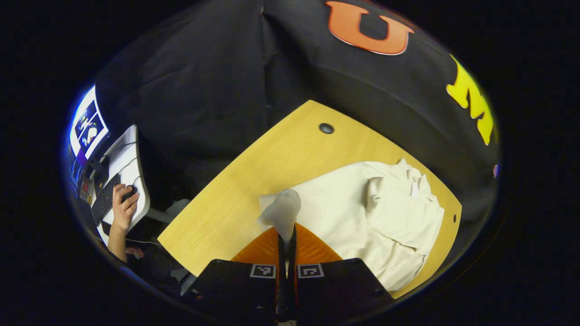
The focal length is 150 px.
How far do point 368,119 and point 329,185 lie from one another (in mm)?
367

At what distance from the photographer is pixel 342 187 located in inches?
12.58

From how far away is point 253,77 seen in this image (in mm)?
548

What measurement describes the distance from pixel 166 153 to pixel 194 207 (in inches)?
26.23

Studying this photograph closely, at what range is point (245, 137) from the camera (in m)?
0.843

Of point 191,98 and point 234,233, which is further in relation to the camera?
point 191,98

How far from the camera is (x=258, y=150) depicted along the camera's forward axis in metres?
0.385

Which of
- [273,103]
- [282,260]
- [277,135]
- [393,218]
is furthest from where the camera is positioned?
[273,103]

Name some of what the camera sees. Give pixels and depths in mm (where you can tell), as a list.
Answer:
- pale wooden tabletop [253,181]: 332 mm
- cream long-sleeved knit garment [344,217]: 270 mm
- ribbed-cuff sleeve [282,212]

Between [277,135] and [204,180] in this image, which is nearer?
[277,135]

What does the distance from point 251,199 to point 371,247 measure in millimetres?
285

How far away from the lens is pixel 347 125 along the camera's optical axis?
47.9cm

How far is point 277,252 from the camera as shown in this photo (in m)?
0.086

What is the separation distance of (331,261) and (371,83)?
20.93 inches

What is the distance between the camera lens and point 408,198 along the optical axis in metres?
0.284

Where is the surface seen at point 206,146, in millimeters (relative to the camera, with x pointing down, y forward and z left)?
(-140, 766, 495)

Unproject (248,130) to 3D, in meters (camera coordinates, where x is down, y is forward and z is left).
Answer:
(-0.242, 0.815, 0.238)

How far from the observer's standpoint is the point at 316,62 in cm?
39.2
